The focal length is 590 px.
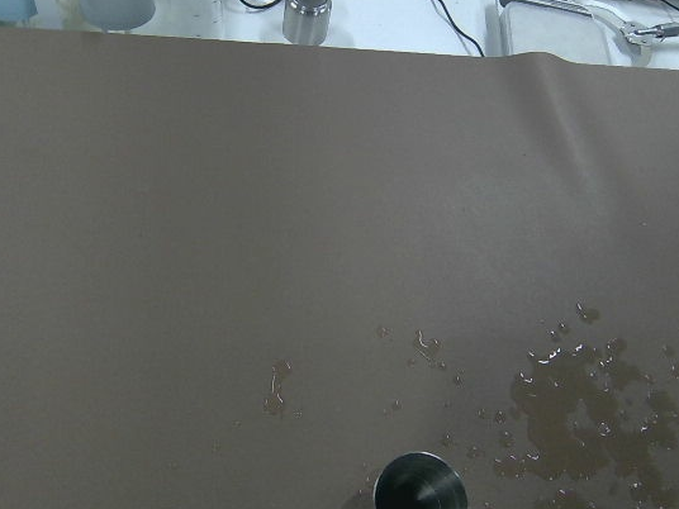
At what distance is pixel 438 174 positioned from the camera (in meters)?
0.536

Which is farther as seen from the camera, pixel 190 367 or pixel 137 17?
pixel 137 17

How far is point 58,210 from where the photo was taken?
45.1 cm

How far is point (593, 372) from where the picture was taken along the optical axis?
46.1 centimetres

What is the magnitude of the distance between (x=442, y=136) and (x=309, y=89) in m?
0.134

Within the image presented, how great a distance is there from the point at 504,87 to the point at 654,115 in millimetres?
166

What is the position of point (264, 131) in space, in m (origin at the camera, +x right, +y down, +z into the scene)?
(-0.067, -0.110, 0.526)

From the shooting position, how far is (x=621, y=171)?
0.577 metres

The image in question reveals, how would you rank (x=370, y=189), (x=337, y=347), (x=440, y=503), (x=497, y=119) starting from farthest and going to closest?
(x=497, y=119) → (x=370, y=189) → (x=337, y=347) → (x=440, y=503)

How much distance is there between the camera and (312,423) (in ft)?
1.322

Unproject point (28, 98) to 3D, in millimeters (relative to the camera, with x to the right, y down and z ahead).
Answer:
(-264, -133, 499)

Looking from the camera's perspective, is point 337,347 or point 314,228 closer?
point 337,347

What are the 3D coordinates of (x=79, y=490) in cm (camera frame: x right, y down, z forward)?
(-15.9, 14.5, 35.7)

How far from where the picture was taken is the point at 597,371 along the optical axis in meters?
0.462

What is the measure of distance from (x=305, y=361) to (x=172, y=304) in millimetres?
106

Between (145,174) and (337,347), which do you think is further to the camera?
(145,174)

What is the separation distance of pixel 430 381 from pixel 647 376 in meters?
0.181

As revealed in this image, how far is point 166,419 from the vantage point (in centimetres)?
38.8

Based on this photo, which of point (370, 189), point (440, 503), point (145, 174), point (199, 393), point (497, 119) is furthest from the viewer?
point (497, 119)

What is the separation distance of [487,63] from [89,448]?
1.693 feet

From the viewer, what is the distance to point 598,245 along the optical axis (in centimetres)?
52.6

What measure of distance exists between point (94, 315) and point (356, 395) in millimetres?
194

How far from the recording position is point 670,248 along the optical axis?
53.9cm
